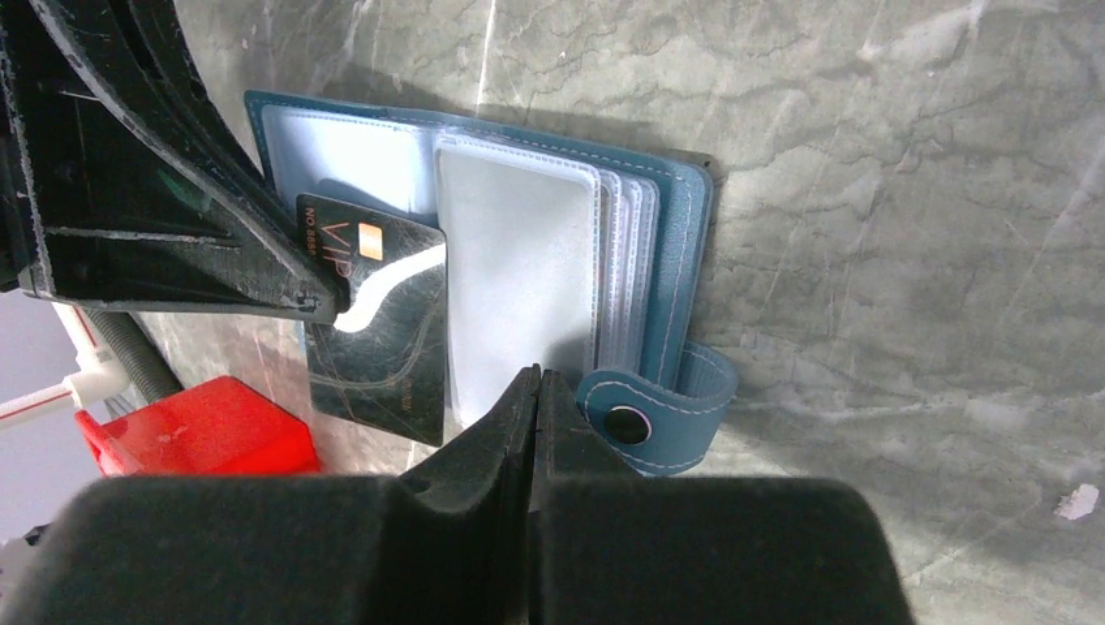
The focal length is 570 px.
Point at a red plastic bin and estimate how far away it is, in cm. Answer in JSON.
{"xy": [213, 430], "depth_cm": 30.5}
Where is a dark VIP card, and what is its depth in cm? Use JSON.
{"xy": [378, 352], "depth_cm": 19.3}
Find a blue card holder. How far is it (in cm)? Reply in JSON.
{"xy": [654, 406], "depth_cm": 11.7}
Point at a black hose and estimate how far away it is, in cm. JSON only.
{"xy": [155, 380], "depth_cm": 45.2}
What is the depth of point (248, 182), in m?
0.18
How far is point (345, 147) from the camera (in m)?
0.17
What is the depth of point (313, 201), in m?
0.18
